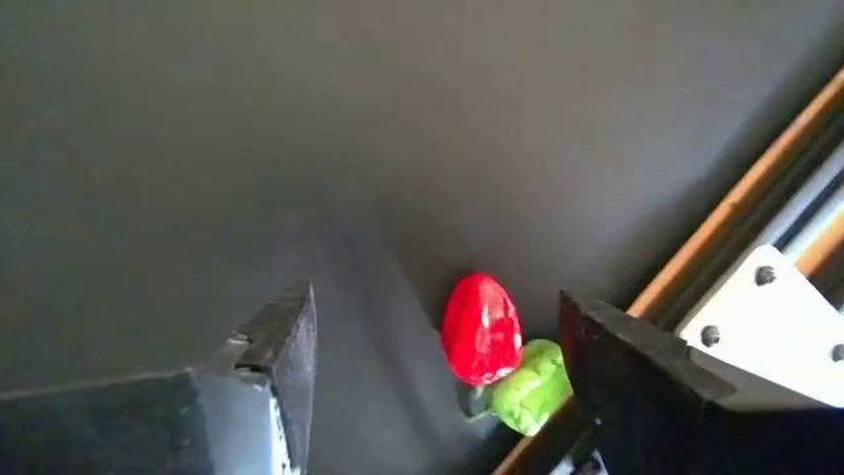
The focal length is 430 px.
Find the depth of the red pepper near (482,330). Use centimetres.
15.3 centimetres

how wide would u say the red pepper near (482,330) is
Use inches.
1.1 inches

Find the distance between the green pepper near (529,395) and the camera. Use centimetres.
16.2 centimetres

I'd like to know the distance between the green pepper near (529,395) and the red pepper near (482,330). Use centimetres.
3.4 centimetres

